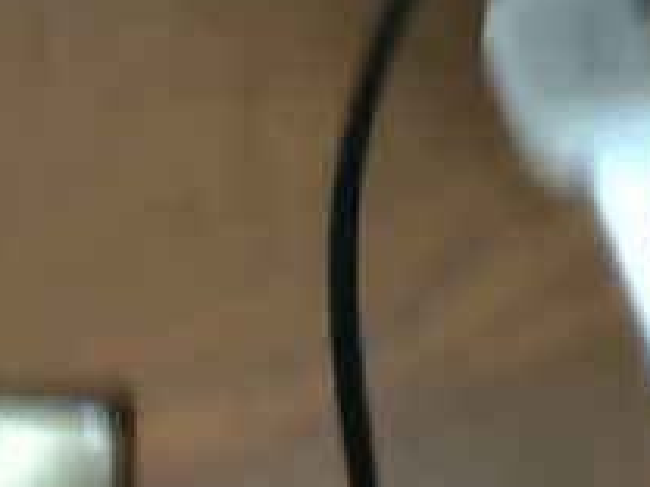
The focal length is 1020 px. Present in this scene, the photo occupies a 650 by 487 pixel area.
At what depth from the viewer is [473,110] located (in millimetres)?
293

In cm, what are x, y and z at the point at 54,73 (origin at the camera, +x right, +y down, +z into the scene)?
(-7.9, -5.1, 32.4)

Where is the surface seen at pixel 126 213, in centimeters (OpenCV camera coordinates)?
(-5.7, -0.8, 31.2)

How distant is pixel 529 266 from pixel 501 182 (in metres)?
0.026

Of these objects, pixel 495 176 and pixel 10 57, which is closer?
pixel 495 176

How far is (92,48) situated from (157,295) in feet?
0.258

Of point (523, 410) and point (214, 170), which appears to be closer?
point (523, 410)

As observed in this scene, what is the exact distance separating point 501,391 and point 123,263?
0.117 metres

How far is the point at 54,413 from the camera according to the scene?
0.994ft

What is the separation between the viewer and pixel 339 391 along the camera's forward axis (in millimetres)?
289

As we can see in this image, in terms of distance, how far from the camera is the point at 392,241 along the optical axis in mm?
292

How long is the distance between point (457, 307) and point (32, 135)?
0.454 ft

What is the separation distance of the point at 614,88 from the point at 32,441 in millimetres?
187

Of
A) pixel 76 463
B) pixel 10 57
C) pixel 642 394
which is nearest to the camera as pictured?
pixel 642 394

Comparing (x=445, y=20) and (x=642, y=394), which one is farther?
(x=445, y=20)

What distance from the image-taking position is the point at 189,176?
12.17 inches

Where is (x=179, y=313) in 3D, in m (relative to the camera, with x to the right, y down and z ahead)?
(-0.041, 0.021, 0.303)

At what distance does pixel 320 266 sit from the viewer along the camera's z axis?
0.970 feet

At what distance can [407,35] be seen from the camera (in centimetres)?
30.1

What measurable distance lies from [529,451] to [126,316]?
123 mm

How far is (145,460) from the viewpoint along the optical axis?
298mm

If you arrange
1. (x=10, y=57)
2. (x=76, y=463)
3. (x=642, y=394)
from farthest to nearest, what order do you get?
(x=10, y=57)
(x=76, y=463)
(x=642, y=394)

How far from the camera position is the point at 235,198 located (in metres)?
0.305
